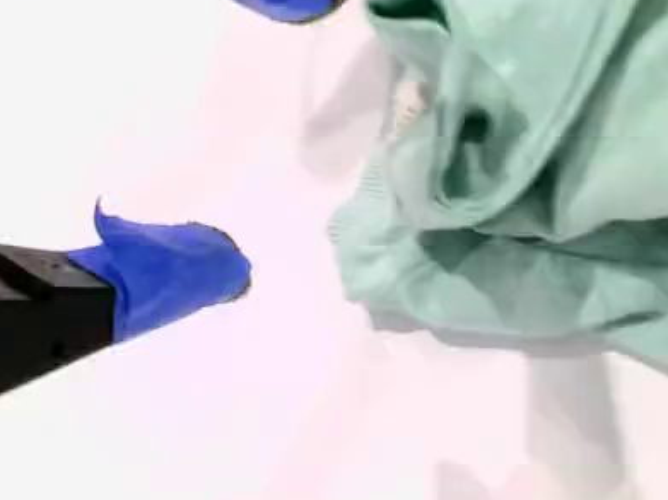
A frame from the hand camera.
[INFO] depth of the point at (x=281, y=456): 7.8 inches
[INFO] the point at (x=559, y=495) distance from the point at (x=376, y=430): 1.9 inches
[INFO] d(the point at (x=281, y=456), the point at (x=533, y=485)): 2.9 inches
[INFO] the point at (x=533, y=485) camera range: 5.8 inches
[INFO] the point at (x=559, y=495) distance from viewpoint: 5.6 inches
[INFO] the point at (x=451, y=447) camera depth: 6.3 inches
